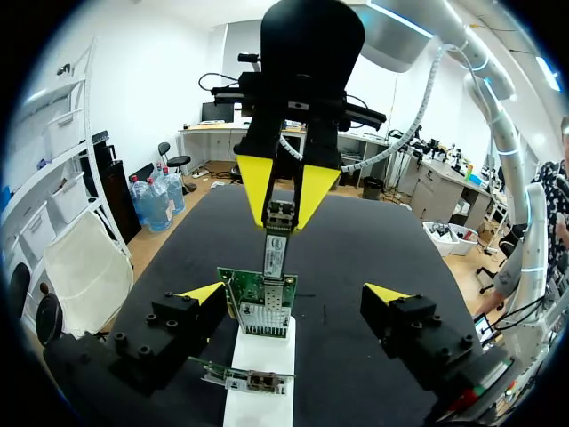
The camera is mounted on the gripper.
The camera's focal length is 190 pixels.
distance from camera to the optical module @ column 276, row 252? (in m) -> 0.11
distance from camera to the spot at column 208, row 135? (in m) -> 2.82
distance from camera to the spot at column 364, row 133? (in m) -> 2.31
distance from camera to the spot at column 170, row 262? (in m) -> 0.31
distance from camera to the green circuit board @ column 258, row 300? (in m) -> 0.16
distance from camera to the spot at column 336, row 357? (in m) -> 0.20
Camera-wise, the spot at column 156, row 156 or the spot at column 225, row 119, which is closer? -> spot at column 156, row 156
